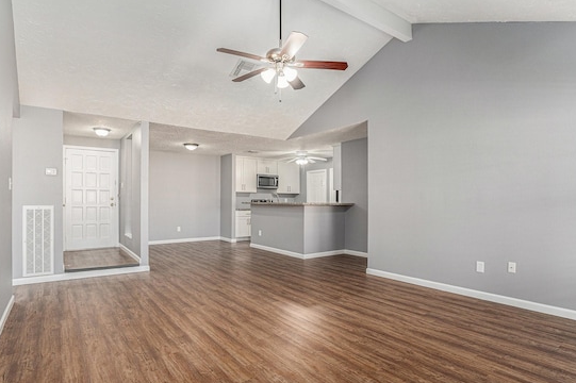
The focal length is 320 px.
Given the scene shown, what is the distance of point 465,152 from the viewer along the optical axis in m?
4.06

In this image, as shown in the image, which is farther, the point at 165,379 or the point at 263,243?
the point at 263,243

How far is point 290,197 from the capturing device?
1076 centimetres

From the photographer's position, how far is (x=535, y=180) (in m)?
3.53

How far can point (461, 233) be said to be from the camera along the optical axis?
4063 millimetres

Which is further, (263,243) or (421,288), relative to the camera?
(263,243)

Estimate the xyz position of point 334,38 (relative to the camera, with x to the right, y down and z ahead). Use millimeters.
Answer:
(652, -2154, 4645)

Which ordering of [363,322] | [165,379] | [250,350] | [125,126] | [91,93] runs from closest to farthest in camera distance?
[165,379]
[250,350]
[363,322]
[91,93]
[125,126]

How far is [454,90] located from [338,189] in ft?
12.2

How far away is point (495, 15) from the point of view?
3.67 meters

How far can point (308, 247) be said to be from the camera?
6.43m

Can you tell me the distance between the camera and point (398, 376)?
212cm

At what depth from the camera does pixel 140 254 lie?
5.36 metres

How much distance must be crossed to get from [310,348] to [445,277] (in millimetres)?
2507

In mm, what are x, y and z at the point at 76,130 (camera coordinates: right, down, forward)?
(-4252, -1220, 6243)

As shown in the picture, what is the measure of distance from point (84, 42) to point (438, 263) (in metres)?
5.17

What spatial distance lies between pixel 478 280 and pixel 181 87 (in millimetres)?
4811

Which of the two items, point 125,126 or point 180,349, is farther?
point 125,126

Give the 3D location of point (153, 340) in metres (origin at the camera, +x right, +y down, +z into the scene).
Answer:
(-1.14, 1.27, 2.60)

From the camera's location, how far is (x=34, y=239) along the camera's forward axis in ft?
14.5

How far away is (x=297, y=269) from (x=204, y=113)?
3175 mm

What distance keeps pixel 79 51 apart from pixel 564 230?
5.73 meters

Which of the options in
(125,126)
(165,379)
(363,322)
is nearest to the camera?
(165,379)
